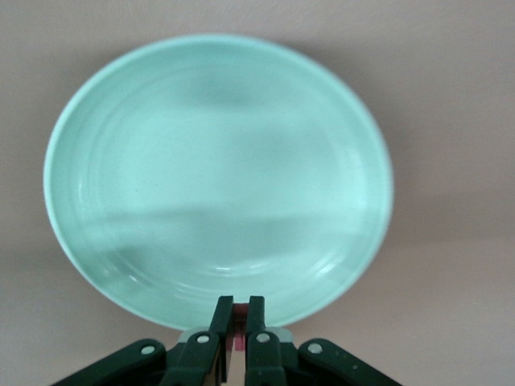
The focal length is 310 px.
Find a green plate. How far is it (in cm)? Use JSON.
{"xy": [217, 177], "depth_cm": 19.2}
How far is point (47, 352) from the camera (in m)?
0.264
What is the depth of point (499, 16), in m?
0.163
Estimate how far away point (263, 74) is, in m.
0.161
